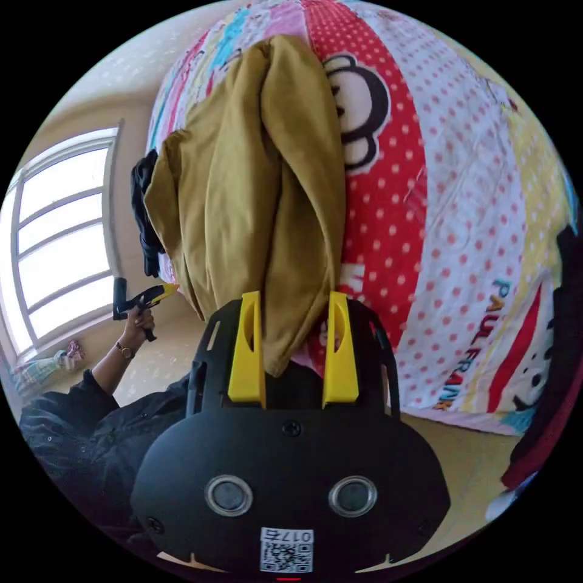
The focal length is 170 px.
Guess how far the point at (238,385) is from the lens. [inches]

~2.5 in

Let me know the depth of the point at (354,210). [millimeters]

~150 mm

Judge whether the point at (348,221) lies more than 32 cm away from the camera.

No

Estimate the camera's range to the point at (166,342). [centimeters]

~140.6 cm

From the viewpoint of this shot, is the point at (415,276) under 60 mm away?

No

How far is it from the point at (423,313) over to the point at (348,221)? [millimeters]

~119 mm

